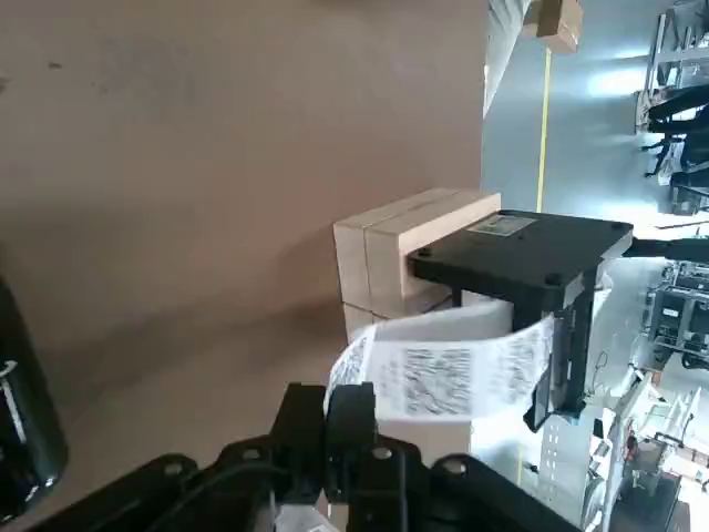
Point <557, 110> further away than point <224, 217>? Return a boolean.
True
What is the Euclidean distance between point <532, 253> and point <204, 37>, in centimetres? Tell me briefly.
~34.0 cm
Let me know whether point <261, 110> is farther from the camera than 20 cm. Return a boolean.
True
